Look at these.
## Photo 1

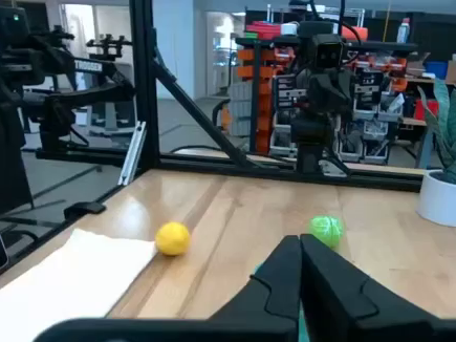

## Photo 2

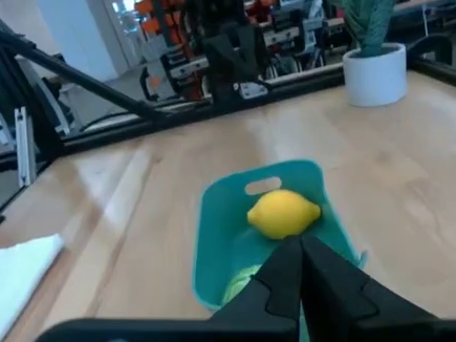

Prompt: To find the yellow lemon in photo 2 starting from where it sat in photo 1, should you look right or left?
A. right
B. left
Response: A

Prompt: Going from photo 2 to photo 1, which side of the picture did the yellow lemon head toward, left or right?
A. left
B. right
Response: A

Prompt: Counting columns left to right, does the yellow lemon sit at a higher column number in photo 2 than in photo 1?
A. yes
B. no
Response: A

